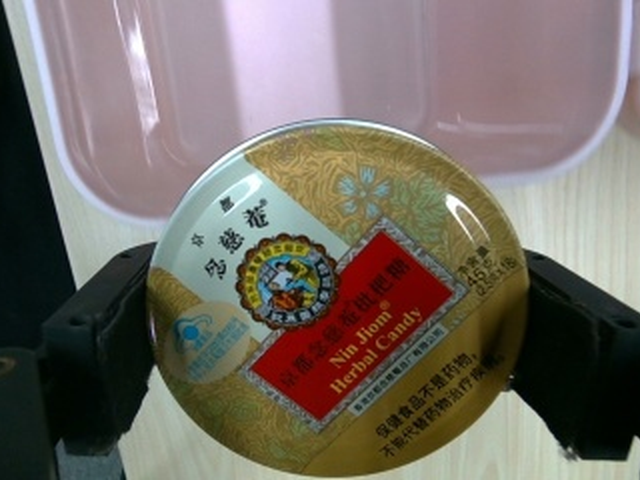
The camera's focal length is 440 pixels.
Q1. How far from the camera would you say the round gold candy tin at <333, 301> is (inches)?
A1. It's roughly 2.8 inches from the lens.

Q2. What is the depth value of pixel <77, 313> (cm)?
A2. Around 6.1 centimetres.

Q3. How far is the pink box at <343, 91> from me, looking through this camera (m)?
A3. Its depth is about 0.241 metres.

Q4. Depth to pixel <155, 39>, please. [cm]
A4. 21.9 centimetres, roughly.

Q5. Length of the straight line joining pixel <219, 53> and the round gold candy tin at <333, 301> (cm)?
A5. My estimate is 19.8 centimetres.

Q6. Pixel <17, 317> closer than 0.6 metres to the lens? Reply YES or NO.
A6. YES

